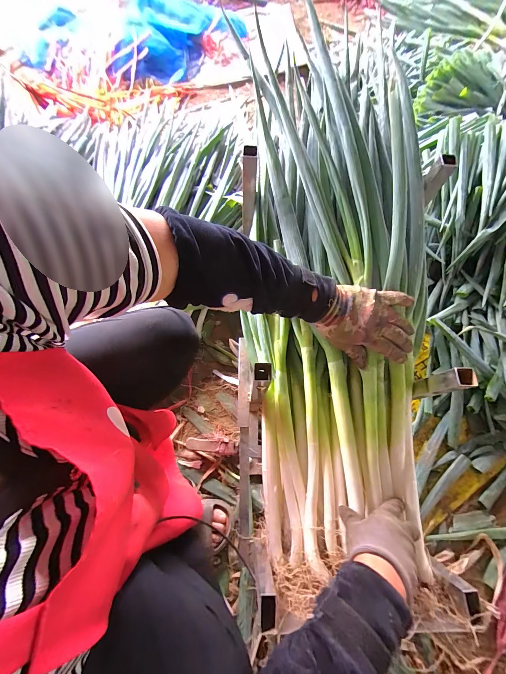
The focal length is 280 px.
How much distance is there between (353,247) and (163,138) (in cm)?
94.2

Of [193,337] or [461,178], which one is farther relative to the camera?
[461,178]

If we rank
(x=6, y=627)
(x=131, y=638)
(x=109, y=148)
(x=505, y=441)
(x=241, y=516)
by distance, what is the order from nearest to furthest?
(x=6, y=627)
(x=131, y=638)
(x=241, y=516)
(x=505, y=441)
(x=109, y=148)

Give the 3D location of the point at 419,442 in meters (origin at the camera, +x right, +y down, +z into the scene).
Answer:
(0.455, 0.292, 0.747)

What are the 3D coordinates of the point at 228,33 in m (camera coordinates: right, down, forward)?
(-0.106, -1.314, 1.222)

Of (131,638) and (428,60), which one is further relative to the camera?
(428,60)

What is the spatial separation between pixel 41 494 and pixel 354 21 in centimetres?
249.1

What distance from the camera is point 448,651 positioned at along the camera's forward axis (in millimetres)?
581

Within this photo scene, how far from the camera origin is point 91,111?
40.80 inches

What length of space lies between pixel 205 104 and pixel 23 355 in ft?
4.51

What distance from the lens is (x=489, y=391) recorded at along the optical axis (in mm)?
682

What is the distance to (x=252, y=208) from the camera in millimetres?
564

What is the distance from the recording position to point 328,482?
44.3 cm

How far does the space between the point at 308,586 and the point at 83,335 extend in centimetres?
49.5

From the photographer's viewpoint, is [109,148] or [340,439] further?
[109,148]

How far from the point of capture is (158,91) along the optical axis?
112.6 centimetres

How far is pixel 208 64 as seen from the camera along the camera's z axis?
1.20 meters

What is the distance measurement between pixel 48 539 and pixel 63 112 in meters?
1.39

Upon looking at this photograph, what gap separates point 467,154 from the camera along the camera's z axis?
78.5 cm

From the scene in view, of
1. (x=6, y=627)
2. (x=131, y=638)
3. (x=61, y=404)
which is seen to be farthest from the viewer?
(x=131, y=638)

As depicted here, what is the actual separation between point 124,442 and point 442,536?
2.559 ft

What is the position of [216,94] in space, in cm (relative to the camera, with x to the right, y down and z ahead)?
(-15.4, -103.6, 119.9)

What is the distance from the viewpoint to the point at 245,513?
0.66 m
